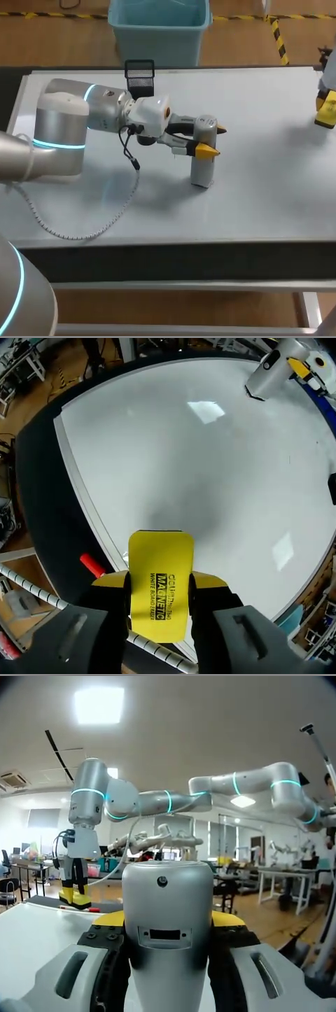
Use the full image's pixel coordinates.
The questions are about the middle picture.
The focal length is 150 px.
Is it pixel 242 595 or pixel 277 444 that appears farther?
pixel 277 444

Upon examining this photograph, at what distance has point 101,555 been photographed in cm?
17.1

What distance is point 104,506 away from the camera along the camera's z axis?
17.5 cm

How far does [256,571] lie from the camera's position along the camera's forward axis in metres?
0.178

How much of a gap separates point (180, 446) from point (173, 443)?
0.011 metres

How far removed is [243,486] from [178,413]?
0.145 meters

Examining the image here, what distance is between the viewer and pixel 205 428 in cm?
19.4

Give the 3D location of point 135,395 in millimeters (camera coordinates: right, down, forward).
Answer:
(-51, -188, 195)

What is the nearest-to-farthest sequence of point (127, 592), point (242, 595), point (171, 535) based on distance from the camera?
point (127, 592) → point (171, 535) → point (242, 595)

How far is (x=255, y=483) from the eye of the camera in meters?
0.190

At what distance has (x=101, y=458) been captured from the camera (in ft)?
0.595

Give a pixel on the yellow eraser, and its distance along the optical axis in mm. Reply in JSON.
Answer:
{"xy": [161, 583], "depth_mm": 93}

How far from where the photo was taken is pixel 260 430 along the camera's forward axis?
0.662 feet

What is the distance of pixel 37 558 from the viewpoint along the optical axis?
163 mm

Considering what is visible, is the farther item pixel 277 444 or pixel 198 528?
pixel 277 444

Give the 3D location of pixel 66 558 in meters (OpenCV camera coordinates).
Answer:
(-0.145, 0.076, 0.167)

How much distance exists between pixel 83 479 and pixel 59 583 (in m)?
0.168

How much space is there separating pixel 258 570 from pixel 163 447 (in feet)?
0.742
